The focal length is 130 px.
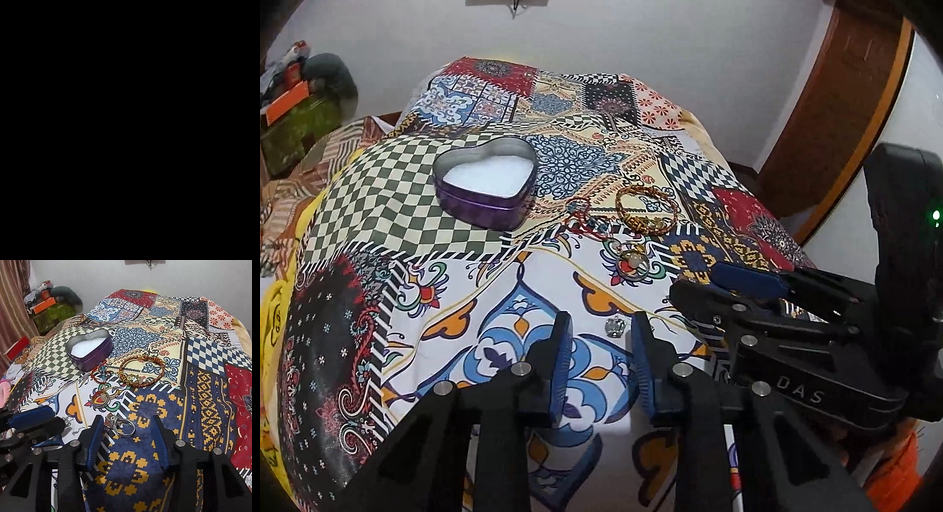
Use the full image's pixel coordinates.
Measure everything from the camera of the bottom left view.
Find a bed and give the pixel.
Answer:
(240, 378)

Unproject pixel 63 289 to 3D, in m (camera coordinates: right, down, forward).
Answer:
(-0.752, -1.162, 1.101)

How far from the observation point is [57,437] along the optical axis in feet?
0.37

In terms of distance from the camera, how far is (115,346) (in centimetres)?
27.4

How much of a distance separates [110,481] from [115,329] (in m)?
0.31

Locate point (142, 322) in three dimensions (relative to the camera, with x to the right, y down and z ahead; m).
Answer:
(0.045, -0.175, 0.324)

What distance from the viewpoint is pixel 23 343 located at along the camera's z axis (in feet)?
2.94

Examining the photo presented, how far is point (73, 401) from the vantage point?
0.15m

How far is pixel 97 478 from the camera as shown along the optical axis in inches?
3.12

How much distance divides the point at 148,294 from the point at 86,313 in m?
1.27

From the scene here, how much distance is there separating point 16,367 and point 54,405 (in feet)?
2.66

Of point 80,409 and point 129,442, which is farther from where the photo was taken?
point 80,409

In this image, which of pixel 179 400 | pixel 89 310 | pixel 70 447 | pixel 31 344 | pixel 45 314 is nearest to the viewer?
pixel 70 447

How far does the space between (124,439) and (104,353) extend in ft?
0.58

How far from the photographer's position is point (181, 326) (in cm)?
33.0

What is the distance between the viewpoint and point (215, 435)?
98mm

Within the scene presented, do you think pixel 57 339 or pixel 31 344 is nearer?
pixel 57 339

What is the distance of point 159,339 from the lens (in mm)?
238
